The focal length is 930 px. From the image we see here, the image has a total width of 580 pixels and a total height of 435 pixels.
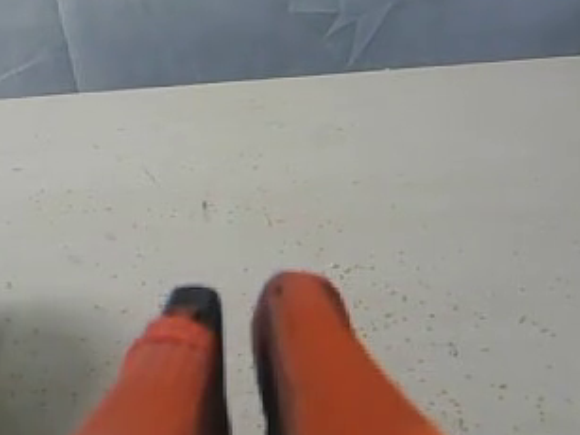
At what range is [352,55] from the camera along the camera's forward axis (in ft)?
2.727

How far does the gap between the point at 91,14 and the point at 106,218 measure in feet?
1.062

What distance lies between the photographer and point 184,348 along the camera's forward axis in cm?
9.9

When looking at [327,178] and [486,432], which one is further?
[327,178]

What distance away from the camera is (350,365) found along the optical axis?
0.096 meters

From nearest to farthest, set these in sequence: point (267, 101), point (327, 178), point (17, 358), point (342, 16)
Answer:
1. point (17, 358)
2. point (327, 178)
3. point (267, 101)
4. point (342, 16)

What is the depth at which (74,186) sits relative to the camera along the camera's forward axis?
1.965 feet

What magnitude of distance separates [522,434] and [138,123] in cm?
37.3

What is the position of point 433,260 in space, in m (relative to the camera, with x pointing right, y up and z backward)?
(0.075, -0.022, -0.501)

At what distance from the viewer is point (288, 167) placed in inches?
23.49

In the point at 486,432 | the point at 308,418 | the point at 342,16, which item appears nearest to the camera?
the point at 308,418

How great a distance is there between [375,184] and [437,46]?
11.61 inches

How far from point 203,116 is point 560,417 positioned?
0.355 meters

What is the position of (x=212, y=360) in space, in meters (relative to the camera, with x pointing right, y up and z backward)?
(-0.008, -0.015, -0.101)

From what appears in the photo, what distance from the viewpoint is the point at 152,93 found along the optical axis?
0.713 m

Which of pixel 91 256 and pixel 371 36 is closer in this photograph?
pixel 91 256

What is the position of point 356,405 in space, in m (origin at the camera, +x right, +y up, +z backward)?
(0.006, -0.017, -0.089)

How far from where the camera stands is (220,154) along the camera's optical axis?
0.619m

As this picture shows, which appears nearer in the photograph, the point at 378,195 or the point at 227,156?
the point at 378,195

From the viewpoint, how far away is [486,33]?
81.3 centimetres

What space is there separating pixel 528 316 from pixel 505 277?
0.032 meters

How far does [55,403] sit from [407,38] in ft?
1.658

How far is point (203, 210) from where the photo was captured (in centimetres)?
55.8
